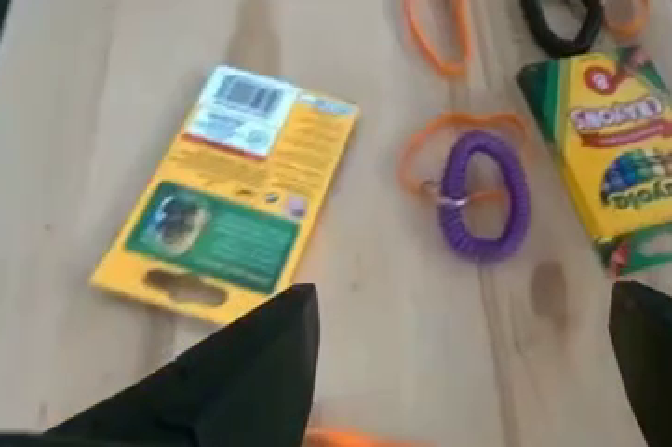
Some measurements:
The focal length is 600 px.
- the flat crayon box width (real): 73 mm
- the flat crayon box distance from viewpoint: 254 mm
